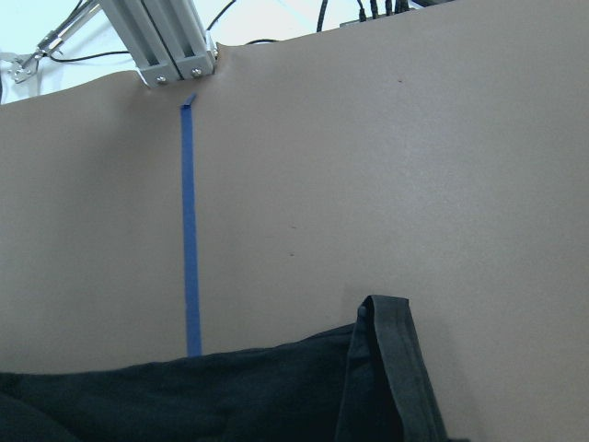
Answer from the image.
Ranking the point at <45, 203> and the point at <571, 344> by depth, the farther comes out as the point at <45, 203>.
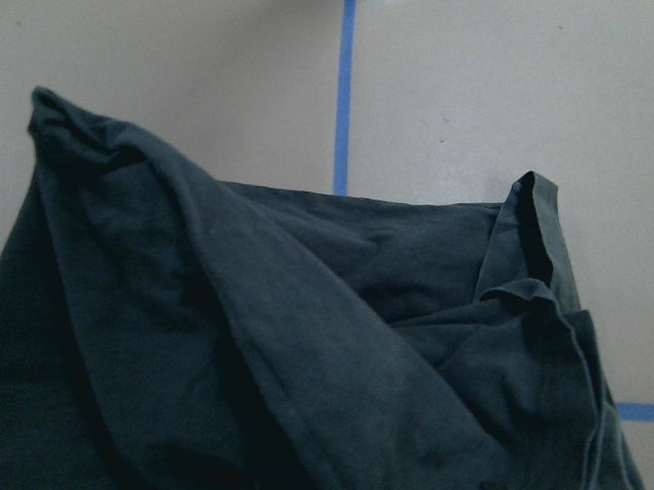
Ranking the point at <563, 395> and the point at <349, 113> by depth, the farther comes out as the point at <349, 113>.
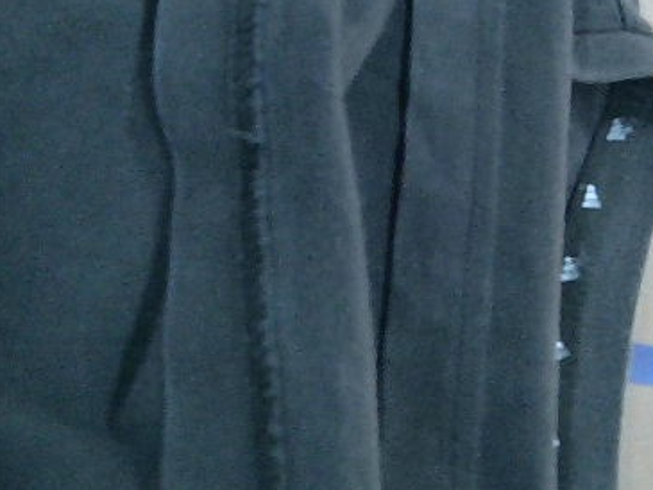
Ranking the point at <559, 6> and the point at <267, 258> by depth, the farther comes out as the point at <559, 6>.
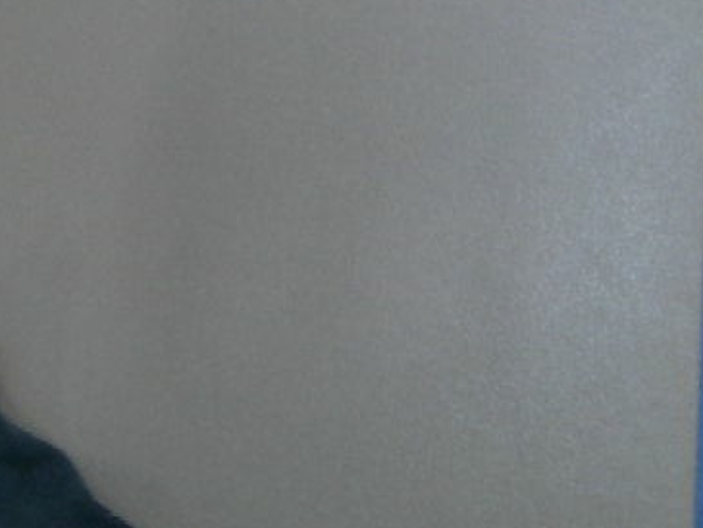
Ranking the point at <407, 527> and the point at <166, 234> by depth, the farther comes out as the point at <166, 234>.
